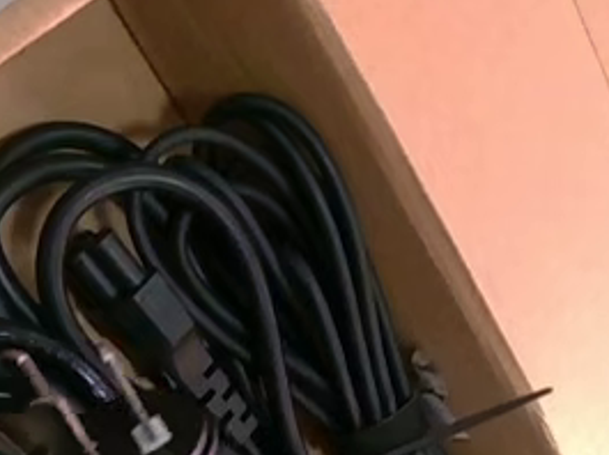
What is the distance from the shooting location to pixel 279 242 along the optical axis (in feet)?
0.745

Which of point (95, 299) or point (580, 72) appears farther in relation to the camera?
point (580, 72)

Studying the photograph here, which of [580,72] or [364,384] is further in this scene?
[580,72]

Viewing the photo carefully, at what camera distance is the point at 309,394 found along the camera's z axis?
0.234 m

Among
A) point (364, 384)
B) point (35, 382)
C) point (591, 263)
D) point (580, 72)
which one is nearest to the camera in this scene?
point (35, 382)

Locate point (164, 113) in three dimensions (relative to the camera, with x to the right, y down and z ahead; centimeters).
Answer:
(-3.6, -2.9, 23.5)

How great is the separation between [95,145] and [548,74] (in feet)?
0.587

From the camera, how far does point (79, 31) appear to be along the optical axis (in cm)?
22.1

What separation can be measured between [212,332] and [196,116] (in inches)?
2.24

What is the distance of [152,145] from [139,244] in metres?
0.023

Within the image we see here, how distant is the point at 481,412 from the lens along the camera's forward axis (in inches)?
9.77

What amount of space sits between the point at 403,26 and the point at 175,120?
0.063m

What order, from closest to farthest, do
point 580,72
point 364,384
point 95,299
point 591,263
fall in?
point 95,299
point 364,384
point 591,263
point 580,72

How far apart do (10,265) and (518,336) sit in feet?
0.440

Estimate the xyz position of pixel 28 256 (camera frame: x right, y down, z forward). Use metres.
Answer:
(-0.064, 0.007, 0.207)

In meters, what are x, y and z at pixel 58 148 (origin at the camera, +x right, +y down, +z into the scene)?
(-0.057, -0.018, 0.210)

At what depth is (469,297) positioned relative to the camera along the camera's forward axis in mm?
232

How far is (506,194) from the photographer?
0.872 ft

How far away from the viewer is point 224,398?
0.728 ft

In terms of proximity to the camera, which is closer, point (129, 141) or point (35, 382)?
point (35, 382)

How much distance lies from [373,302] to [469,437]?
5.6cm

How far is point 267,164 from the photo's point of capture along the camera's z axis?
0.221 m

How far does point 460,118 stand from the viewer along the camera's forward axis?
9.97 inches
